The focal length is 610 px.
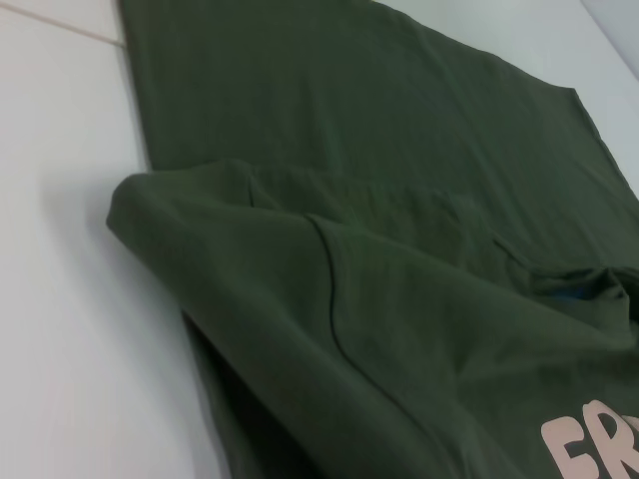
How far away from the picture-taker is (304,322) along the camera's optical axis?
9.12 inches

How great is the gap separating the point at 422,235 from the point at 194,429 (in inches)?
7.00

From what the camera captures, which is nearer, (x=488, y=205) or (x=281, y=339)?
(x=281, y=339)

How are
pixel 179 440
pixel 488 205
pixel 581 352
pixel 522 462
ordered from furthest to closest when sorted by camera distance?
pixel 488 205 → pixel 581 352 → pixel 522 462 → pixel 179 440

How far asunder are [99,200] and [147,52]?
0.321ft

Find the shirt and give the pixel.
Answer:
[399, 200]

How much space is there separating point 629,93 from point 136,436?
0.817 m

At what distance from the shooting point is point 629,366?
0.376 metres

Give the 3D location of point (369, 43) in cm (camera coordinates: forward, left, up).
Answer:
(43.0, -4.0, 14.1)

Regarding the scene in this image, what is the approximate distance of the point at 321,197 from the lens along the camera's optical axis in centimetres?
29.6

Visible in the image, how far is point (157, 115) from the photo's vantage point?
26.9 cm

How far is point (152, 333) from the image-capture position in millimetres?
208

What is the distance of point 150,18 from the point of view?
12.06 inches

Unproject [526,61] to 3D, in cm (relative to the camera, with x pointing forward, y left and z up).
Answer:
(62.8, -21.9, 18.7)

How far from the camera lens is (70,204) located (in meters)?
0.218

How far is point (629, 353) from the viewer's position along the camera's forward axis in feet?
1.237

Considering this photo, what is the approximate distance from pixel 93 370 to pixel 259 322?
53 millimetres

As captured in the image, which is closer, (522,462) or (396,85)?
(522,462)
